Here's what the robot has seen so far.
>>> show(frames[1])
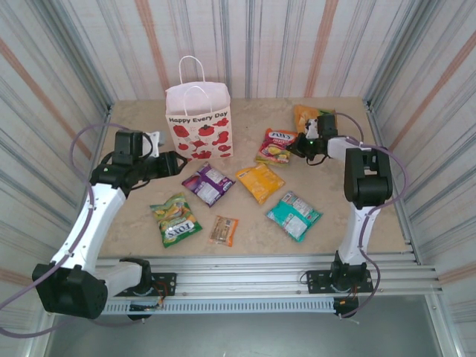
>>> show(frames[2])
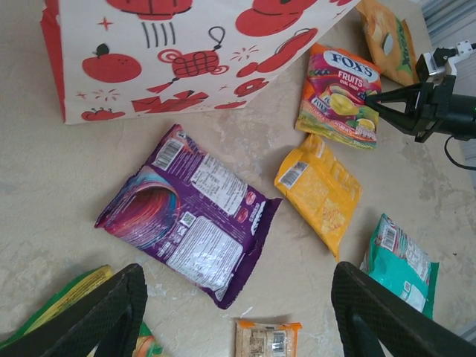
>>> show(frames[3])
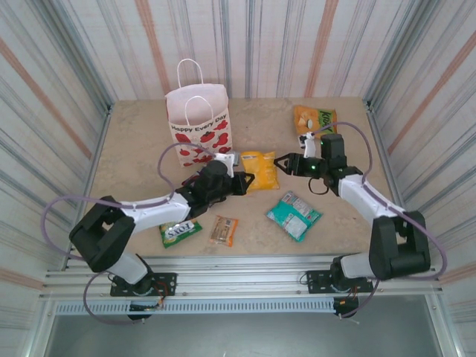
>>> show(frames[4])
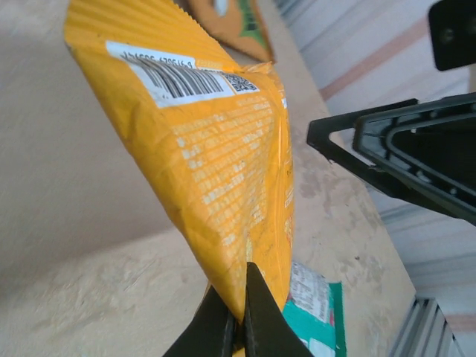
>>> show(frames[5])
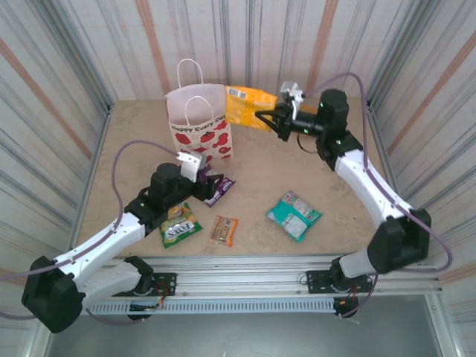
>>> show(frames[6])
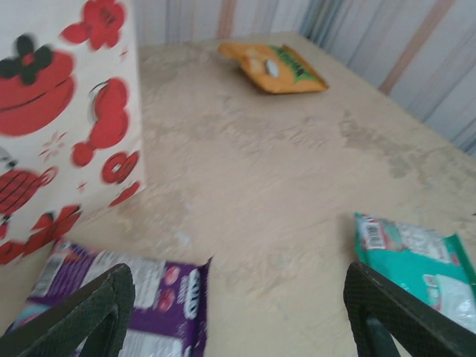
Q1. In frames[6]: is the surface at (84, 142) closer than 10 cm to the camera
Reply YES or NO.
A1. NO.

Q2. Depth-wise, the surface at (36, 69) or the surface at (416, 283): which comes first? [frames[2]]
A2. Pretty sure it's the surface at (36, 69).

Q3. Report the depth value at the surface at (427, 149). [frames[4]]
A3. About 15.3 cm.

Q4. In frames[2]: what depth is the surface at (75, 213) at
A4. It's about 26.4 cm away.

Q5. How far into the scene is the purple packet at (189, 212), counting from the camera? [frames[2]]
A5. Approximately 28.3 cm.

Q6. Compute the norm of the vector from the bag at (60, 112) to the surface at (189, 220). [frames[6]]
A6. The distance is about 19.1 cm.

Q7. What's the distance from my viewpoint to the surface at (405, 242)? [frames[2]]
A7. Estimated at 41.9 cm.

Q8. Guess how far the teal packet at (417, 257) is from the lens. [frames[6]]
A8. The teal packet at (417, 257) sits about 31.7 cm away.

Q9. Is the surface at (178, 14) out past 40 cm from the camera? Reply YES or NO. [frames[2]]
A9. NO.

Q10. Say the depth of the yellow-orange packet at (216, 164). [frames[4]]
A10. 6.5 cm or so.

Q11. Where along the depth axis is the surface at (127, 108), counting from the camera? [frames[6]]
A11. Depth: 24.7 cm.

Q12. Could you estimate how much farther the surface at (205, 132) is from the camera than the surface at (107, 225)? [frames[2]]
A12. 9.1 cm more distance.

